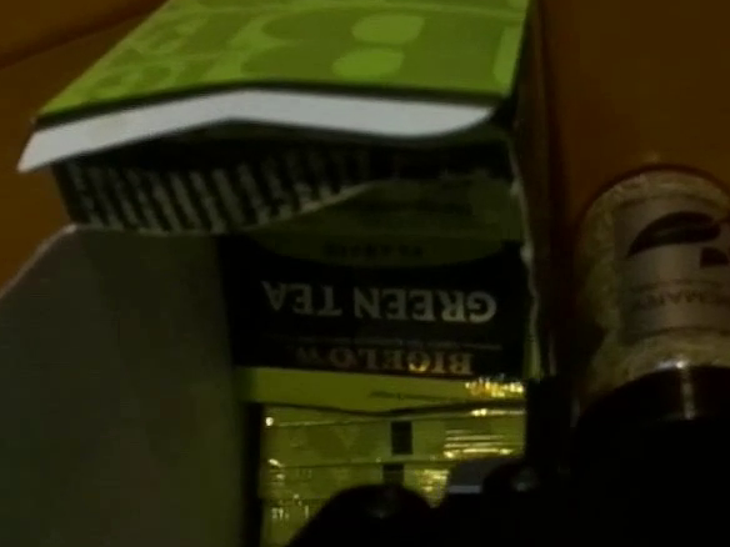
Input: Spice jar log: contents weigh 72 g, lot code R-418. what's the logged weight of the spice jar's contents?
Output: 72 g
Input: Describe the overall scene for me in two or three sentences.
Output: An open Bigelow green tea box with shiny wrapped packets inside sits on a brownish-orange surface, its printing upside down in the view. To its right is a clear container with a dark lid and a label, holding something pale and flaky. Dark shapes that look like part of the gripper cover the bottom edge.
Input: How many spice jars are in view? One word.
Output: One
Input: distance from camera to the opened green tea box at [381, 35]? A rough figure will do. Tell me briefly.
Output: Depth: 6 in.
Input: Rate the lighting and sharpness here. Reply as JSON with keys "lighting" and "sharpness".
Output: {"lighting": "dim", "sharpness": "soft"}
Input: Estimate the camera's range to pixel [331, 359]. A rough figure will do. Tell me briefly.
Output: Approximately 8 in.
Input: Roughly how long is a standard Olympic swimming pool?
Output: 50 metres
